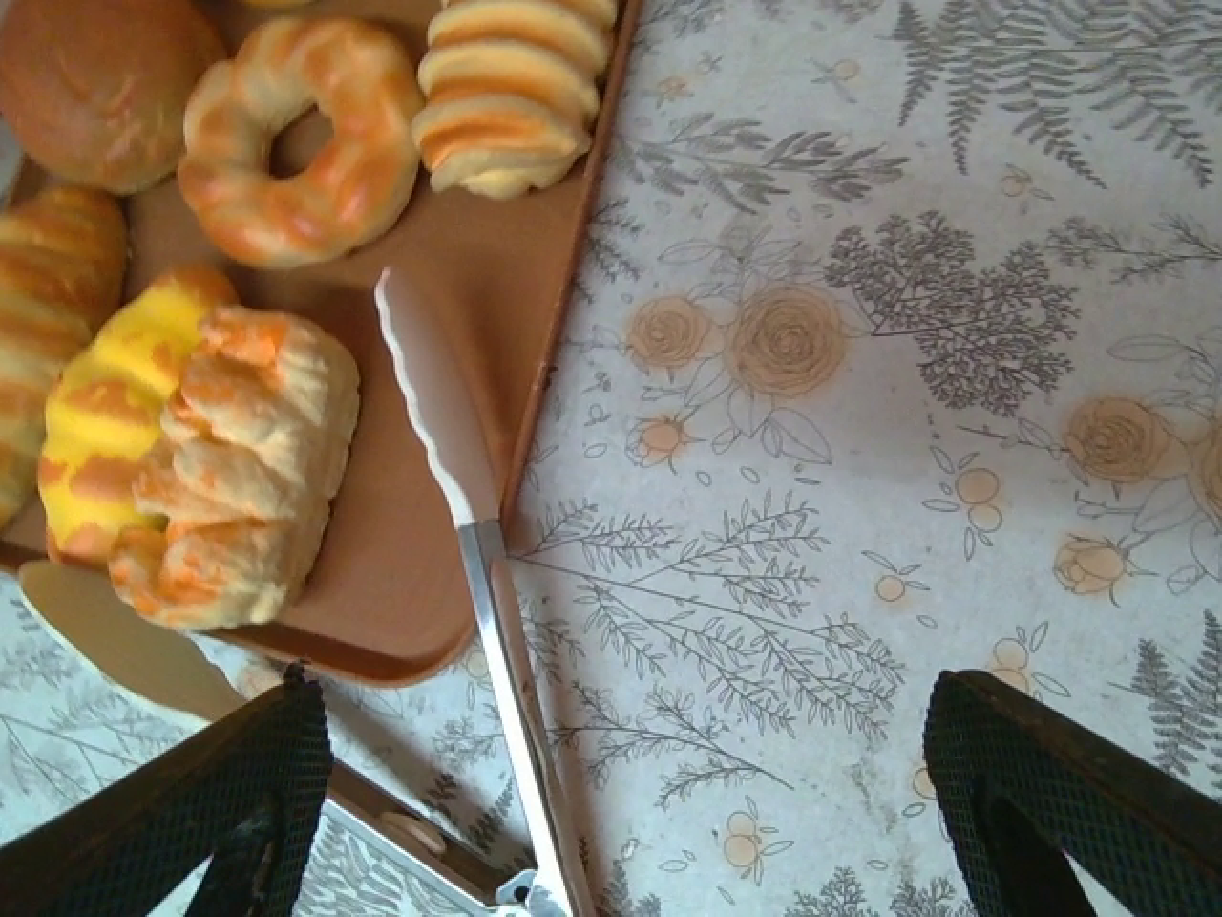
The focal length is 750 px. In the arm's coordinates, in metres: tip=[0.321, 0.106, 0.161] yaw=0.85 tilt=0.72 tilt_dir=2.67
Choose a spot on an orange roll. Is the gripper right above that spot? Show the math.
Orange roll: at (239, 469)
Where the gripper would land: (725, 665)
Error right in the picture ≈ -0.150 m
Error up in the picture ≈ 0.063 m
Picture right, in the arm's axes = (cos(yaw), sin(yaw)) = (cos(0.85), sin(0.85)) = (0.660, 0.751)
Picture up, in the arm's axes = (-sin(yaw), cos(yaw)) = (-0.751, 0.660)
Move = error right × picture right + error up × picture up = -0.150 × (0.660, 0.751) + 0.063 × (-0.751, 0.660) = (-0.146, -0.071) m
Target = tip + move = (0.321, 0.106) + (-0.146, -0.071) = (0.175, 0.035) m
Length of the move = √((-0.146)² + (-0.071)²) = 0.162 m
Lined up (within 0.02 m)? 0.162 ≥ 0.02, so no
